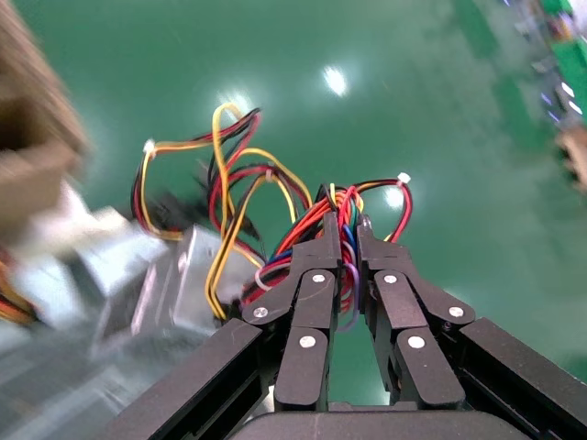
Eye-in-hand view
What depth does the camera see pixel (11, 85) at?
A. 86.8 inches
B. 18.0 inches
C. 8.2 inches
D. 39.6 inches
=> B. 18.0 inches
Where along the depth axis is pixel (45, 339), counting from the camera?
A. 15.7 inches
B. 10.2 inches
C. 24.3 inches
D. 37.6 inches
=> A. 15.7 inches
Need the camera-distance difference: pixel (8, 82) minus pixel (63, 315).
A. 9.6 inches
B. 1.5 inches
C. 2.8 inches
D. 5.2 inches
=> C. 2.8 inches
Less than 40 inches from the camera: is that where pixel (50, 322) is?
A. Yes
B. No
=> A. Yes
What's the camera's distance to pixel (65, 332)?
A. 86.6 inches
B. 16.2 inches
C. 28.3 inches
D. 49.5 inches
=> B. 16.2 inches
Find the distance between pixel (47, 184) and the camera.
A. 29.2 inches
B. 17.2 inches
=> B. 17.2 inches
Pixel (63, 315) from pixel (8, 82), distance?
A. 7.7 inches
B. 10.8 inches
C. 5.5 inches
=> B. 10.8 inches
